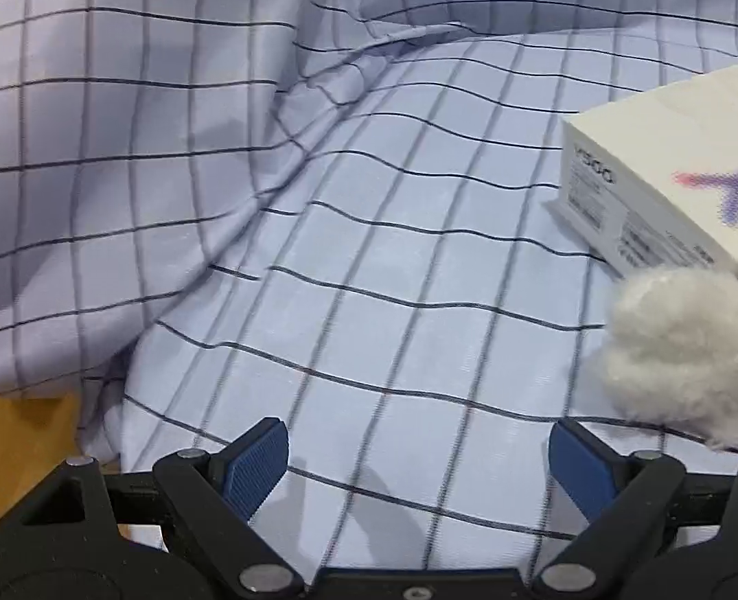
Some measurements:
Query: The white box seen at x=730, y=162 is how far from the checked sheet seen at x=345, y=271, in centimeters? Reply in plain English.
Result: I get 16.7 centimeters.
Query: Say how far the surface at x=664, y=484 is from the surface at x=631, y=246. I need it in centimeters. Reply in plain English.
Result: Just about 11.8 centimeters.
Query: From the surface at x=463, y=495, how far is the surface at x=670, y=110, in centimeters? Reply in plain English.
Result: I get 17.1 centimeters.
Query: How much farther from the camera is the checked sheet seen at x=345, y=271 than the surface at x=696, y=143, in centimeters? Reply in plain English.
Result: Approximately 7.1 centimeters.
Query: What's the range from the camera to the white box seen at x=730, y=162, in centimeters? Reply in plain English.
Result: The white box seen at x=730, y=162 sits about 14.9 centimeters away.
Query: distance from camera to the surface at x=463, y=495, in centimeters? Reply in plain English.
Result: It's roughly 15.9 centimeters from the lens.
